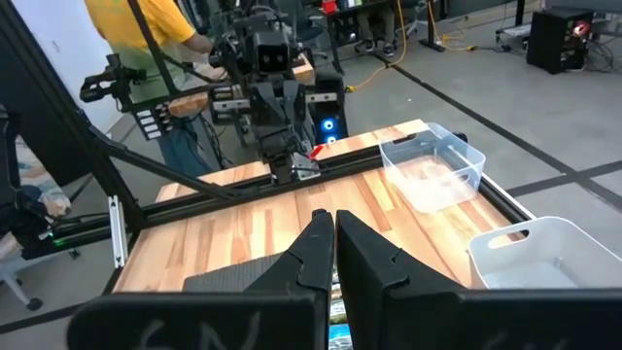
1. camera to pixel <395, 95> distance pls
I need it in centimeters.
Approximately 333.0 cm.
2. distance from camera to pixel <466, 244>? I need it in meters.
It's roughly 0.511 m from the lens.
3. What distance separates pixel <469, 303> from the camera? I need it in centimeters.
Close to 3.6 cm.
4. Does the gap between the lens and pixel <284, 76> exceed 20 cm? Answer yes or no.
Yes
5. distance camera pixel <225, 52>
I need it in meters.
The depth is 0.666 m.
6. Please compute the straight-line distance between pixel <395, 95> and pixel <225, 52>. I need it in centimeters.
That's roughly 292.9 cm.
